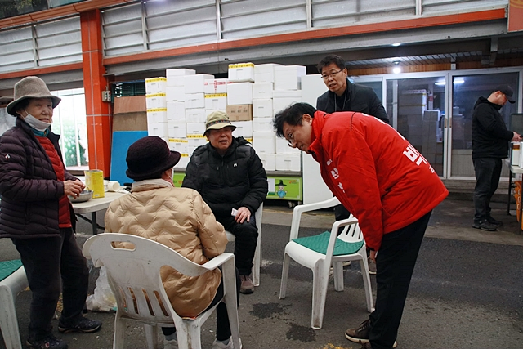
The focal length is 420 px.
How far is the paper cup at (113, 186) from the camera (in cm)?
344.7
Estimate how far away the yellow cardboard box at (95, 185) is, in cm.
309.8
